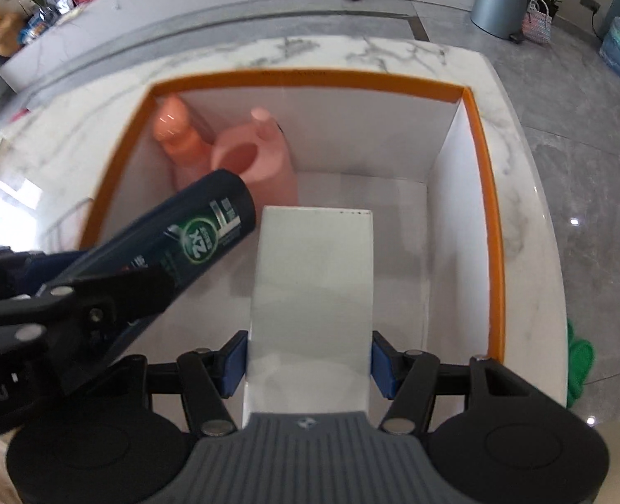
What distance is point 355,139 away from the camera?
0.745 feet

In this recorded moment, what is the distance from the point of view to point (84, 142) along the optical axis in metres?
0.33

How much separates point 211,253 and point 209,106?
12.7 centimetres

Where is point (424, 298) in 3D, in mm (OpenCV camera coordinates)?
(90, 36, 229)

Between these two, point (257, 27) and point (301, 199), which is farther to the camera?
point (257, 27)

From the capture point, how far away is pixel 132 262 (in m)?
0.11

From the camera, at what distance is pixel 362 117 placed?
203 millimetres

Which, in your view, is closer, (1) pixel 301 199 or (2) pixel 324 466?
(2) pixel 324 466

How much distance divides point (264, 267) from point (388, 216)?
0.514 feet

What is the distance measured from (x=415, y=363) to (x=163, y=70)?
1.590 ft

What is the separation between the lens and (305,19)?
1.05 meters

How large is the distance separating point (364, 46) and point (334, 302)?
374mm

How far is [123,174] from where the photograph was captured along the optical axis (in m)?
0.16

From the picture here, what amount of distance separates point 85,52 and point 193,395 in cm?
227.1

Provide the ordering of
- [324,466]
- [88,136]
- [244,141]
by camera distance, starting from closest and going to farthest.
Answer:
1. [324,466]
2. [244,141]
3. [88,136]

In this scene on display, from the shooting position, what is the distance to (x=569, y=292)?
0.61m

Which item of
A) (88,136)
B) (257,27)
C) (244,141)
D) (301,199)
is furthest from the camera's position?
(257,27)

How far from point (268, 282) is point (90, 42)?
2.17 meters

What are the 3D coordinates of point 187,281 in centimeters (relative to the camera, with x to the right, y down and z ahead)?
(-5.4, 1.3, 12.8)

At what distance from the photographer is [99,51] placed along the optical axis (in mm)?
1219

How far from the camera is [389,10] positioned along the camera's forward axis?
1.05 m

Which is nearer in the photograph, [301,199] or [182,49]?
[301,199]

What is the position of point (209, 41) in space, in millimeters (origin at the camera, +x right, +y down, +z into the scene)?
(-428, -904, 1049)
